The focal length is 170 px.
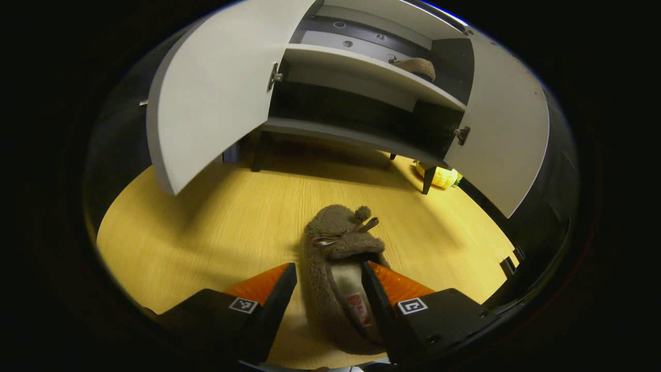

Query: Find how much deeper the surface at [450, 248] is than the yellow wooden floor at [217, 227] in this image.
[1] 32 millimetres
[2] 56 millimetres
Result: [2]
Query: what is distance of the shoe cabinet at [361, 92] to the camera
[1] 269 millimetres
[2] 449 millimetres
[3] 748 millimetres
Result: [2]
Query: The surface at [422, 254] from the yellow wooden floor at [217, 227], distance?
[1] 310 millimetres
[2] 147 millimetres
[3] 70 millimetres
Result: [1]
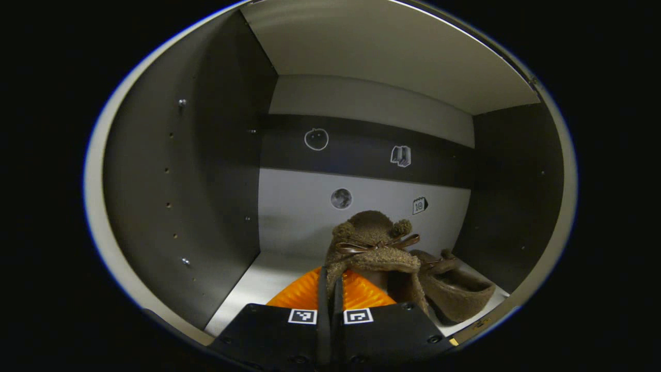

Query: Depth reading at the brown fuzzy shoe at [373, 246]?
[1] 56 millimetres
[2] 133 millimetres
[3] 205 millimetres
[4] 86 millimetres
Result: [2]
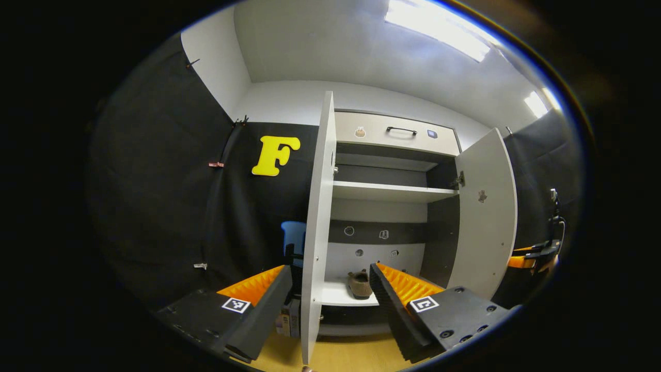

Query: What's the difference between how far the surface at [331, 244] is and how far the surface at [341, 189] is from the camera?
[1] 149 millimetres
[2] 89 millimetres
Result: [1]
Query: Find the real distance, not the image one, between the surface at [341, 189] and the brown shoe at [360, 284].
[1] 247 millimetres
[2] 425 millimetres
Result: [2]
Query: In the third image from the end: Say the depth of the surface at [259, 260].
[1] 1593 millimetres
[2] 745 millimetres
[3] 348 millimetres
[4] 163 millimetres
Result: [4]
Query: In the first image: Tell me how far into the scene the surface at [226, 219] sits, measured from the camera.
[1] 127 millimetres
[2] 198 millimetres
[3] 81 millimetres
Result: [2]
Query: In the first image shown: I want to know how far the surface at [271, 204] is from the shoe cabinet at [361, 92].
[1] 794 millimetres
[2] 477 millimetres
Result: [2]
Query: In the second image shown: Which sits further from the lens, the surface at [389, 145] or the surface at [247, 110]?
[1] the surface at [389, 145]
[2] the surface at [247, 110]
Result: [1]
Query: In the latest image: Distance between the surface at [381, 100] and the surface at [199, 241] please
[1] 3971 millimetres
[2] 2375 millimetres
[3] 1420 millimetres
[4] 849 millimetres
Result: [2]
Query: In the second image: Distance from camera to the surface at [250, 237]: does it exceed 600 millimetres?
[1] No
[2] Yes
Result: [1]
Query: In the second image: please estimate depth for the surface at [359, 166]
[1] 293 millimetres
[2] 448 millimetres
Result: [1]
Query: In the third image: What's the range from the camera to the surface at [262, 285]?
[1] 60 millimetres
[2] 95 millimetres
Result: [2]
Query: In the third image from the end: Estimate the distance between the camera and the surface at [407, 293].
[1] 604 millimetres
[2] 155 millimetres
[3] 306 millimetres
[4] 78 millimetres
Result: [4]
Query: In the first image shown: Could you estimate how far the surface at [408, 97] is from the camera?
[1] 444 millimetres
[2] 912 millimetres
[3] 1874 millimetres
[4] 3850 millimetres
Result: [1]
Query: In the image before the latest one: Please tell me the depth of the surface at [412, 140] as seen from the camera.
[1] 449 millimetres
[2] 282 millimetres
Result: [2]
